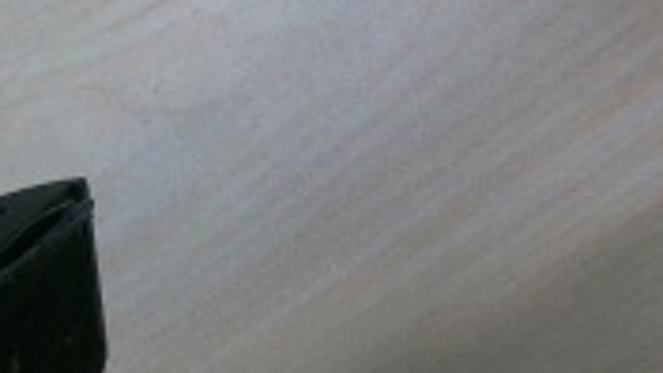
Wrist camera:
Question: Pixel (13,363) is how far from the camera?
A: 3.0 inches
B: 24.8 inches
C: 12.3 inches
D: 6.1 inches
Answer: A

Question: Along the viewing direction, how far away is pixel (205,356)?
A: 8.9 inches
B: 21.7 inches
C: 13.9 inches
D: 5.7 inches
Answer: D

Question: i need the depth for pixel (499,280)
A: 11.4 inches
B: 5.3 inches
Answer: B

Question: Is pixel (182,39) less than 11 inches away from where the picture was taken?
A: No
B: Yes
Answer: B

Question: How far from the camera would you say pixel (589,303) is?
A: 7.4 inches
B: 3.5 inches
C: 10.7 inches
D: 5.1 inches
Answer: D

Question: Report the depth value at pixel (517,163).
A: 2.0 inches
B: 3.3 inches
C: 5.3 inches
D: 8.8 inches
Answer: C

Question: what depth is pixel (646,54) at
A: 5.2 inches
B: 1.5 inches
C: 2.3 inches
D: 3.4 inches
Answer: A

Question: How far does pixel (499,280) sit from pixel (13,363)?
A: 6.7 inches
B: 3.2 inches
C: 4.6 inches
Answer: B

